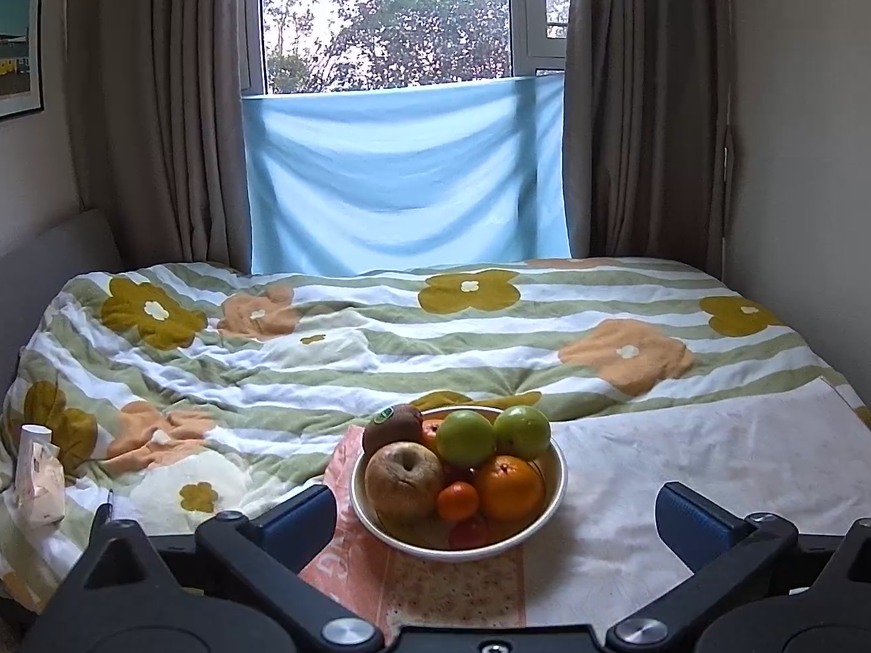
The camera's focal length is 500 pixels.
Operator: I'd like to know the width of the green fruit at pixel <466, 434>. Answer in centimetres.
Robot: roughly 5.2cm
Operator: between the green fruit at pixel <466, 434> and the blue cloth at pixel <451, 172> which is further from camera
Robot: the blue cloth
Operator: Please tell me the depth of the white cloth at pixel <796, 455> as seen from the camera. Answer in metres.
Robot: roughly 0.482m
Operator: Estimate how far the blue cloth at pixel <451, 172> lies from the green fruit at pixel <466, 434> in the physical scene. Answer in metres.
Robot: roughly 1.373m
